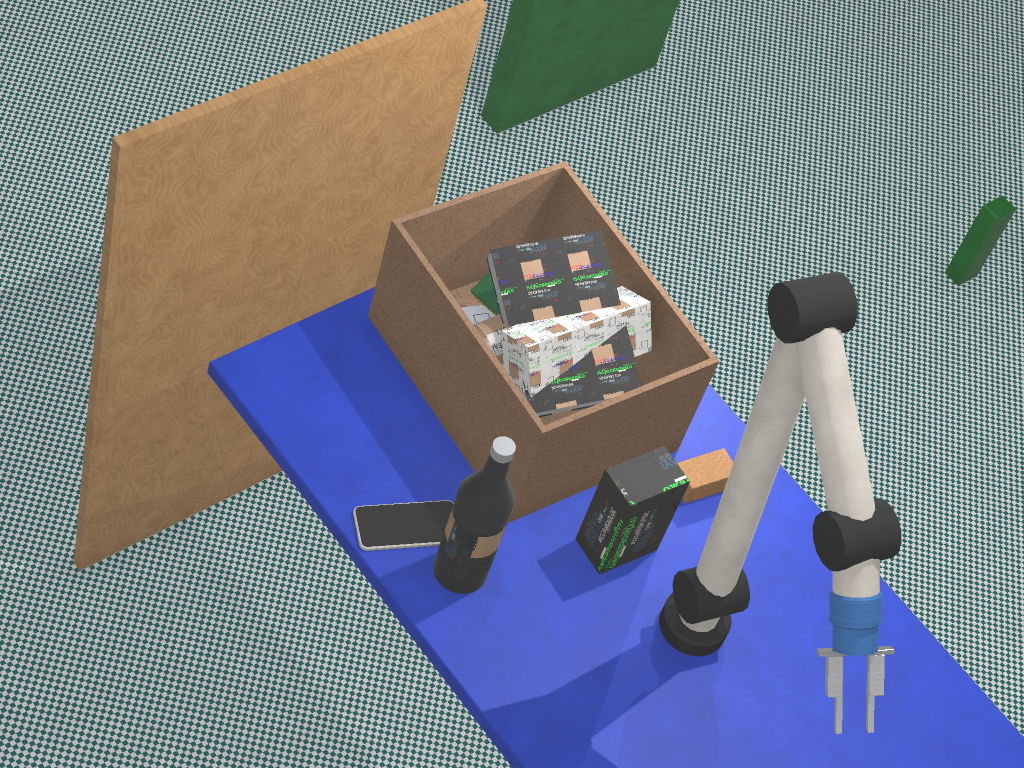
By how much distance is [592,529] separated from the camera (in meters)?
3.02

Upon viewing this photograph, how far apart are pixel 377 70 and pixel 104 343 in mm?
606

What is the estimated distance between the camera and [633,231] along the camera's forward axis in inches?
185.79

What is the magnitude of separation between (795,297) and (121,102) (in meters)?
2.46

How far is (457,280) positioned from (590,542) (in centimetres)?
48.8

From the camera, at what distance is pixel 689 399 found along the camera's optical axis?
308.6 centimetres

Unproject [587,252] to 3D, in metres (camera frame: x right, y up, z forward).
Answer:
(0.107, 0.186, 3.095)

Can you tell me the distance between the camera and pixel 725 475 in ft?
10.34

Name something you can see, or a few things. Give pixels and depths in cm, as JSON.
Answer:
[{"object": "bottle", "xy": [476, 523], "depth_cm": 284.9}, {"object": "phone", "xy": [401, 524], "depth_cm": 302.3}]

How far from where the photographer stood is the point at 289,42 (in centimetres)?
484.5

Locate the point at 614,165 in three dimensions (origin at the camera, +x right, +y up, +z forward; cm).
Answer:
(22.7, 48.3, 482.5)

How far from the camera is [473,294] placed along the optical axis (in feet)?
10.50

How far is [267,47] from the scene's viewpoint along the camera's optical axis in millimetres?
4821

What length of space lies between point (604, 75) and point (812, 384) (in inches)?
96.55

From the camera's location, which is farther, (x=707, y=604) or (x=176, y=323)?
(x=176, y=323)

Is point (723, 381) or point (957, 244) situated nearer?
point (723, 381)

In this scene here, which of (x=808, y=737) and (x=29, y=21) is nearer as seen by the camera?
(x=808, y=737)

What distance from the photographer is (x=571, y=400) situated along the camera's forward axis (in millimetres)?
3035
